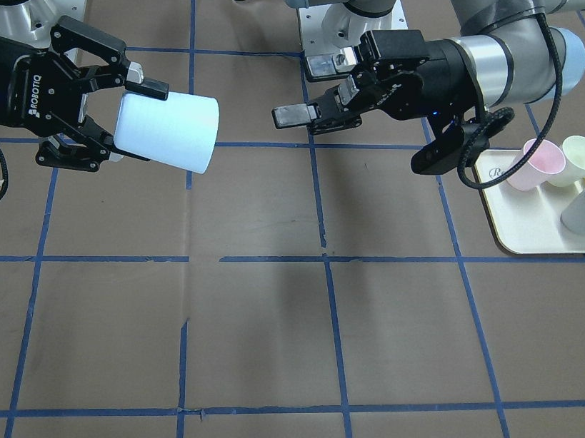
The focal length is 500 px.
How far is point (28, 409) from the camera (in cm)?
72.5
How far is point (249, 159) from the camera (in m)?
0.957
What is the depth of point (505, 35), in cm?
49.8
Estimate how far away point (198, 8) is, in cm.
115.6
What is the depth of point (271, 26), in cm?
114.1
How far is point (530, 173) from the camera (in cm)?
89.0
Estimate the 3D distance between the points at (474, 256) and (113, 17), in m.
0.901
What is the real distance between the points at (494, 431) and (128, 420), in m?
0.543
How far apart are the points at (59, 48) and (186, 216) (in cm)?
50.8
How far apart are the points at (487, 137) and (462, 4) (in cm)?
19.1
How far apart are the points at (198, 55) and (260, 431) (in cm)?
74.5
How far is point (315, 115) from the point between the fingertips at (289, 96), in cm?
6.4
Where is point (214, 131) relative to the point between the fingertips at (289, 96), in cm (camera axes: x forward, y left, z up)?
-1.8, 6.9, -3.4
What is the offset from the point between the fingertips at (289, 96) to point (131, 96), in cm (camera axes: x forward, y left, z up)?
-2.4, 14.1, -0.4
